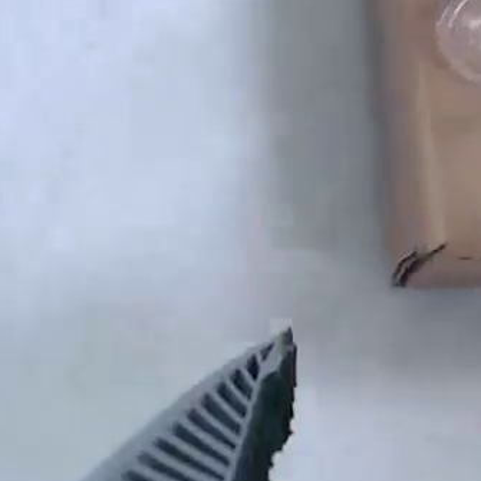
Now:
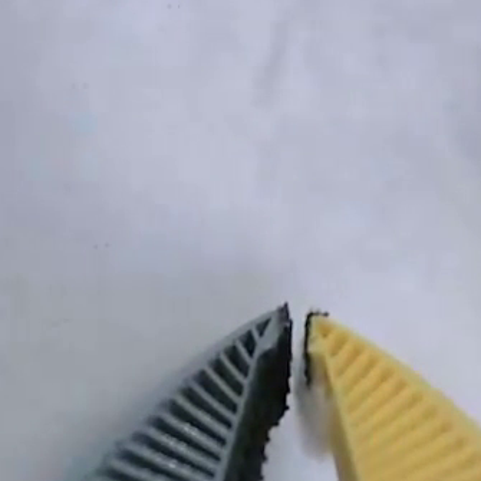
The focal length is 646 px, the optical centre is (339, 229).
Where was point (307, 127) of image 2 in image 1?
[71, 232]
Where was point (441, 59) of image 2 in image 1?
[177, 156]
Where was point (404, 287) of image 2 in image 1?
[172, 350]
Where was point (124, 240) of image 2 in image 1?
out of view
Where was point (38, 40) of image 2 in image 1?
out of view
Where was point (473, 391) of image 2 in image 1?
hidden
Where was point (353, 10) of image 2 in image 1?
[97, 127]
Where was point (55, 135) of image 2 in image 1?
out of view
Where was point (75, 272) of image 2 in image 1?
out of view
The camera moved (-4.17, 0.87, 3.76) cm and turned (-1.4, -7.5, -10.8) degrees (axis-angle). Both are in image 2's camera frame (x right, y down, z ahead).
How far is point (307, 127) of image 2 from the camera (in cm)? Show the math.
Match in image 1: (71, 232)
Lens distortion: small
Corrected for the turn = (71, 232) rotated by (1.4, 7.5, 10.8) degrees = (170, 176)
Parallax in x = 170 - 307 = -137 px
Pixels from centre = 170 - 339 = -169 px
Depth = (focal length · move right - pixels from centre · move ahead) / parallax = (646 · (-4.17) - (-169) · 3.76) / (-137) = (-2693.82 - (-635.44)) / (-137) = -2058.38 / (-137) = 15.0 cm
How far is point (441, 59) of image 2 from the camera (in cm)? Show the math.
Match in image 1: (177, 156)
Lens distortion: small
Corrected for the turn = (177, 156) rotated by (1.4, 7.5, 10.8) degrees = (281, 121)
Parallax in x = 281 - 441 = -160 px
Pixels from centre = 281 - 339 = -58 px
Depth = (focal length · move right - pixels from centre · move ahead) / parallax = (646 · (-4.17) - (-58) · 3.76) / (-160) = (-2693.82 - (-218.08)) / (-160) = -2475.74 / (-160) = 15.5 cm
